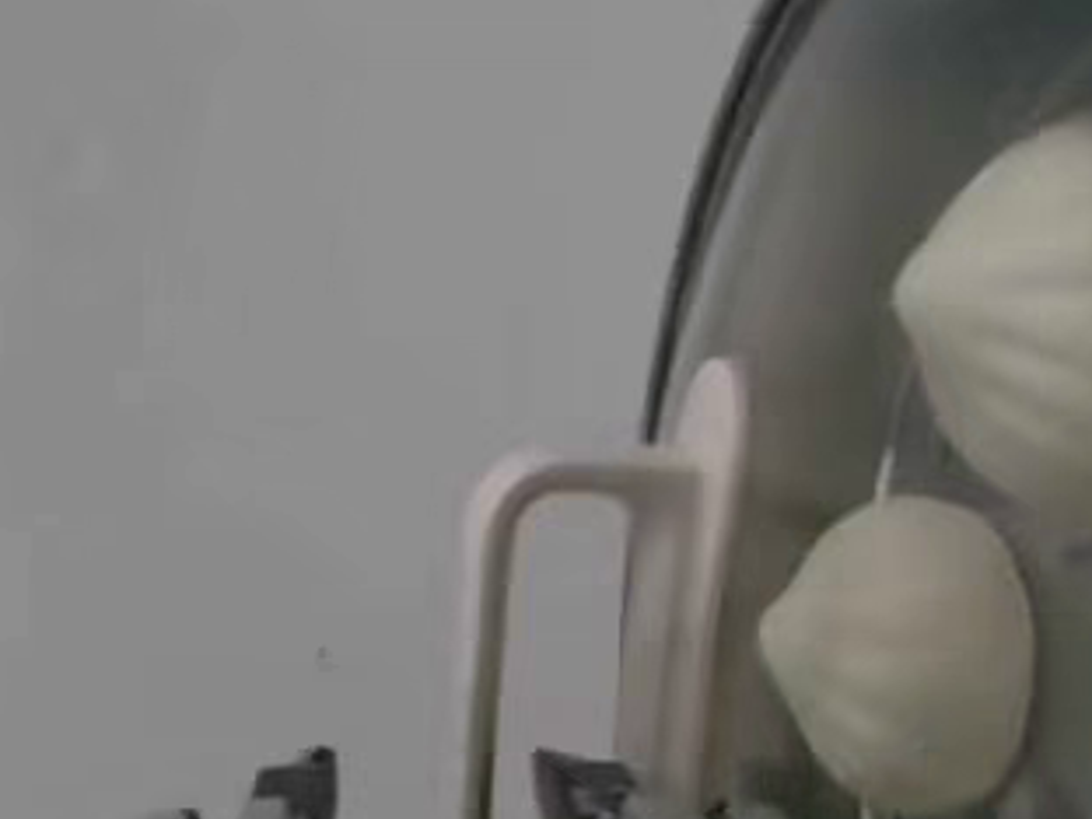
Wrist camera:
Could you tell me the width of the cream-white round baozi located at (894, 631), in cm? Probably around 5.9 cm.
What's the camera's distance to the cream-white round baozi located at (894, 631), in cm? Around 26.1 cm.
